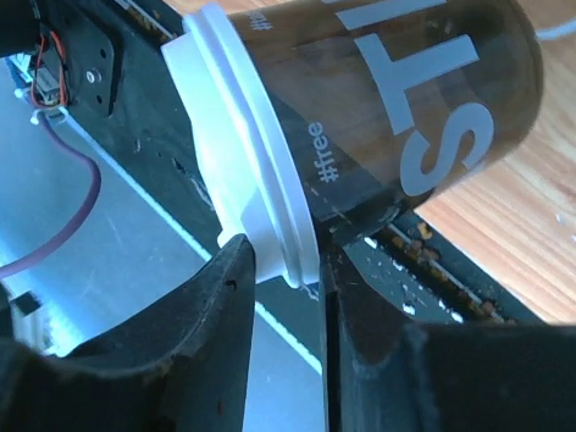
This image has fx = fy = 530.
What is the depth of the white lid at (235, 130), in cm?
13.5
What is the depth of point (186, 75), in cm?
12.8
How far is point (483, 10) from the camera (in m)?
0.165
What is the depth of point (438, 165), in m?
0.152
